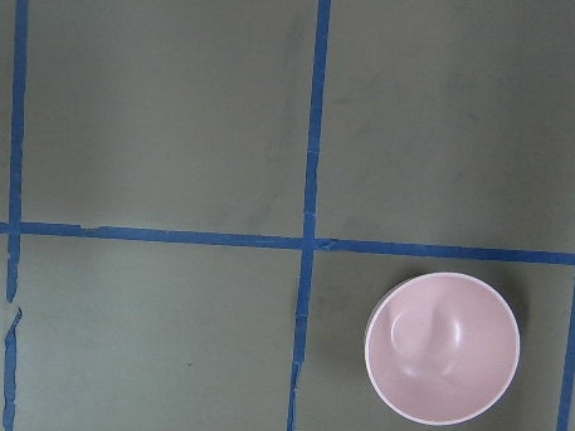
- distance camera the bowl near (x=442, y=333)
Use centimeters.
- 49.9 centimeters
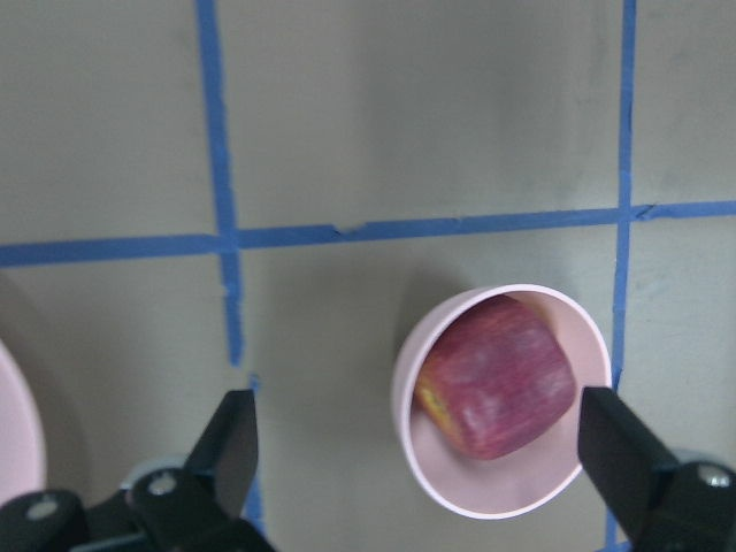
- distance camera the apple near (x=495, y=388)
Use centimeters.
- 24.7 centimeters
